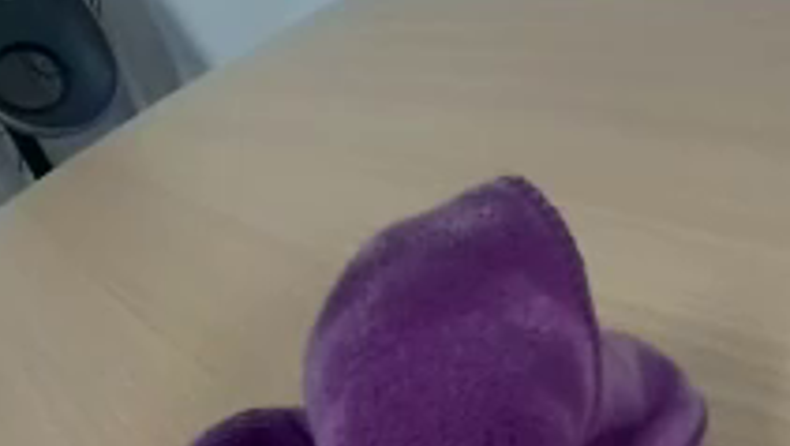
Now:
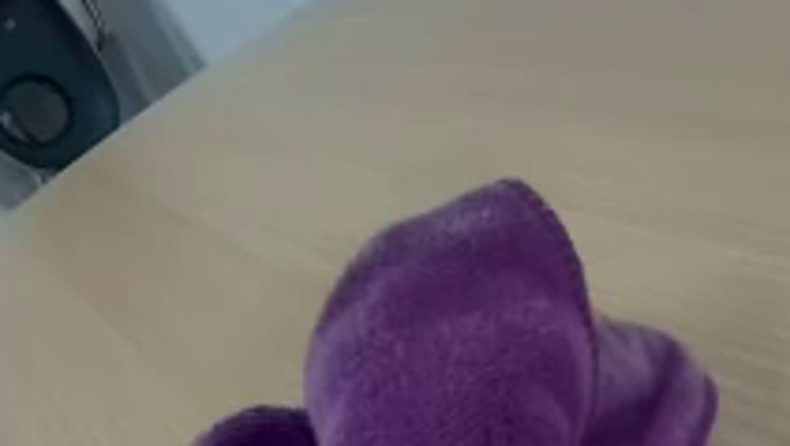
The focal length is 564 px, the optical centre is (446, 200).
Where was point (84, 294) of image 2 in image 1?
[102, 289]
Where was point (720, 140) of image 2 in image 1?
[787, 161]
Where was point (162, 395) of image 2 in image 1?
[212, 401]
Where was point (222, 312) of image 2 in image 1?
[275, 314]
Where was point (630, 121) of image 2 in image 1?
[695, 139]
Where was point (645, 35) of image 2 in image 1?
[694, 59]
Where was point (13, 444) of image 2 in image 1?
out of view
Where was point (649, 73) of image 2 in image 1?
[705, 94]
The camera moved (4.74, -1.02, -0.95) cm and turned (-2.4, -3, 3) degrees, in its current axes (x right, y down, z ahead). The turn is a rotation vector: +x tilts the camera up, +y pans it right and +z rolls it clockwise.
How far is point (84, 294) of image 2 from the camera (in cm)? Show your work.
Match in image 1: (102, 289)
Lens distortion: too large to triangulate
Depth by eye ≈ 32.2 cm
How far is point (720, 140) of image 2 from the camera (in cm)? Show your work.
Match in image 1: (787, 161)
Lens distortion: too large to triangulate
Depth by eye ≈ 24.7 cm
